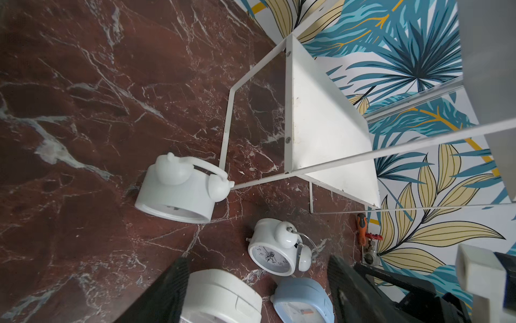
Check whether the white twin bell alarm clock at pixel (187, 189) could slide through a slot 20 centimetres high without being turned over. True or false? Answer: true
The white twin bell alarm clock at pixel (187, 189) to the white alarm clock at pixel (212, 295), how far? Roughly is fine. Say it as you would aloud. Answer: eleven centimetres
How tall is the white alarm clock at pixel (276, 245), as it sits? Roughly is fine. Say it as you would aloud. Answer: ten centimetres
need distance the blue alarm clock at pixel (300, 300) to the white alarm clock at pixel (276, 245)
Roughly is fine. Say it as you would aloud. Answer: ten centimetres
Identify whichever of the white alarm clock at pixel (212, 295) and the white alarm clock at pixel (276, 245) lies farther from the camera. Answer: the white alarm clock at pixel (276, 245)
